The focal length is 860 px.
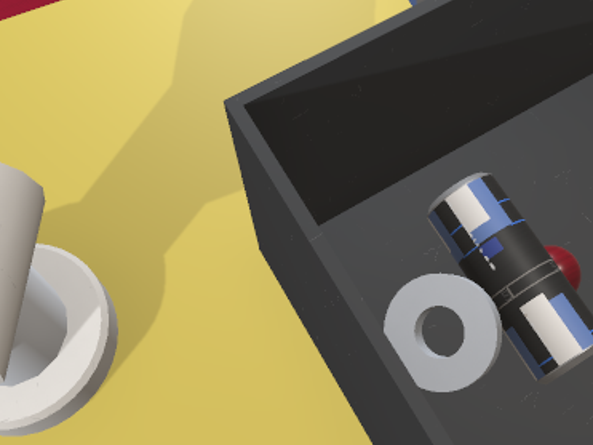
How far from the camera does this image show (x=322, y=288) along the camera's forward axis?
436 millimetres

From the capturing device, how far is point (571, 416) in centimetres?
57.5

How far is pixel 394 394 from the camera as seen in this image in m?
0.393

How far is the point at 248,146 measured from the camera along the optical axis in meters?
0.425

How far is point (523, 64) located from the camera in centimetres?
57.5

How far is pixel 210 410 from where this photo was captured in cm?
59.2
